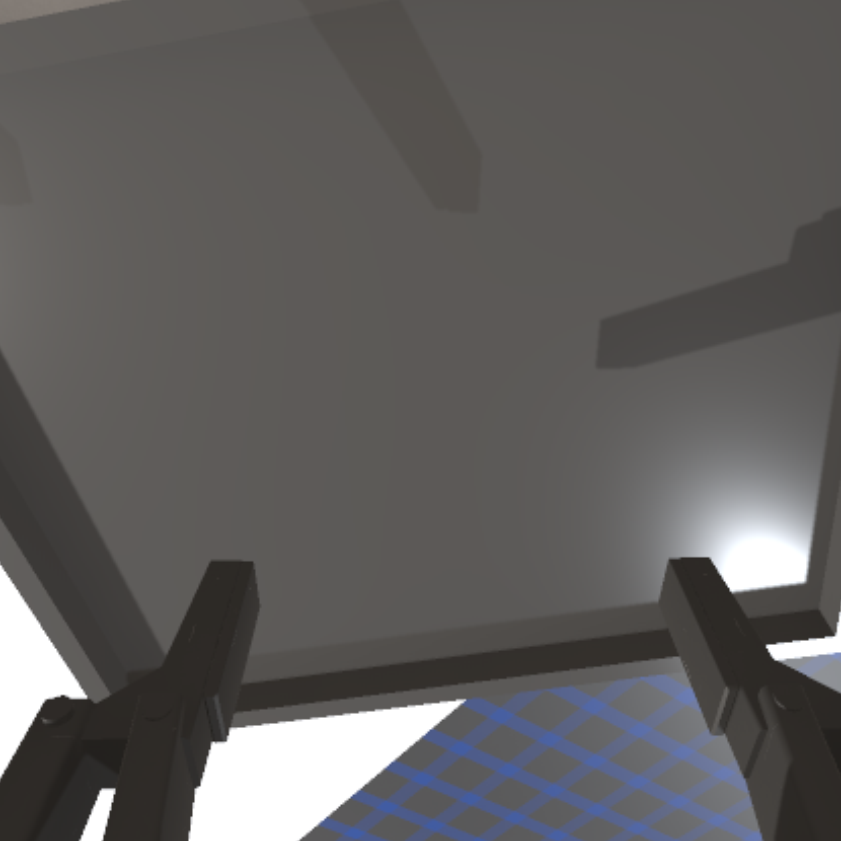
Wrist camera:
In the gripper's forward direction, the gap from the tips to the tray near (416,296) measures 0.054 m.
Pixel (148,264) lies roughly 0.101 m from the fingertips.
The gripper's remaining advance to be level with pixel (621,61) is 0.053 m.
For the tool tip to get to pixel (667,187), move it 0.048 m to the right, 0.066 m up and 0.053 m forward.
